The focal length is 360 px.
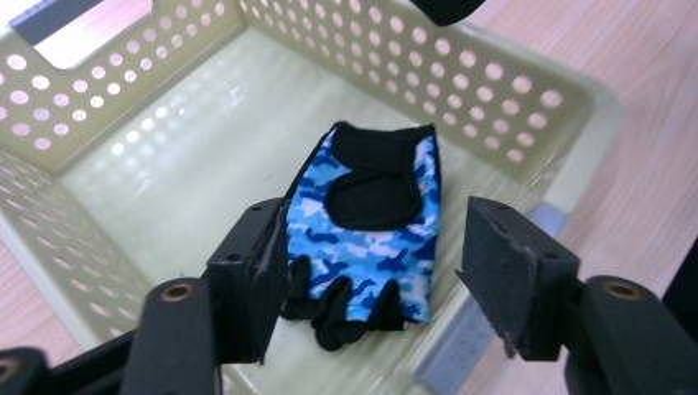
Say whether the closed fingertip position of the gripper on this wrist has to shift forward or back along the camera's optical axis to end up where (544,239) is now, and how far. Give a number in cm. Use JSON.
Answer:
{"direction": "back", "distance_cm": 3.6}

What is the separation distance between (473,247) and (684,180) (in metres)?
0.203

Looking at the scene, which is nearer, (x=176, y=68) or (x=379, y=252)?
(x=379, y=252)

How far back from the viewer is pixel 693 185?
208mm

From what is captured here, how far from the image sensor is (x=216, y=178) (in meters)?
0.238

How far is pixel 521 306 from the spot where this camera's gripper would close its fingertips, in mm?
49

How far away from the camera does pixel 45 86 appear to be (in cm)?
22.2

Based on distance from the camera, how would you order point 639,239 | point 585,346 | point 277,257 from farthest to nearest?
point 639,239
point 277,257
point 585,346

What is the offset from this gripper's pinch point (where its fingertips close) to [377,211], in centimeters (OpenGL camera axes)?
(0.5, -0.1, -7.7)

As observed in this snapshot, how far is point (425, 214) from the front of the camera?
18.5 cm

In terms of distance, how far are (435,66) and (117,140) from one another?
9.01 inches

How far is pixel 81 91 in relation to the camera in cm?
23.8

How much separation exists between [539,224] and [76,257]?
195 millimetres

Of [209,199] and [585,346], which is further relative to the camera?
[209,199]

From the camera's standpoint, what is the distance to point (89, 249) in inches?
7.17

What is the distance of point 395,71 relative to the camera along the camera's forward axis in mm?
227

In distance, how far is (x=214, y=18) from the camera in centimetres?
28.5

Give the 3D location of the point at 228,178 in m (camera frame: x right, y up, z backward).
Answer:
(-0.079, 0.012, -0.237)

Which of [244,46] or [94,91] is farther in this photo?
[244,46]

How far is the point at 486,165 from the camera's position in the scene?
0.223 metres

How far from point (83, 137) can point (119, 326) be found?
0.177m

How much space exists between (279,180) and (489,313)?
0.560ft

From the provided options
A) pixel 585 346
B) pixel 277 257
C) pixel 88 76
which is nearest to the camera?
pixel 585 346

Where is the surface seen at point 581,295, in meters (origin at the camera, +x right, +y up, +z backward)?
(0.044, -0.019, -0.067)

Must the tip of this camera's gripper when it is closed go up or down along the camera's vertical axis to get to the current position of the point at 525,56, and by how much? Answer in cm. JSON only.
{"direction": "up", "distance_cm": 7.2}

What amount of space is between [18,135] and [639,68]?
1.364ft

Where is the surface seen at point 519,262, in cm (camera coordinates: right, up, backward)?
(3.6, -1.4, -7.4)
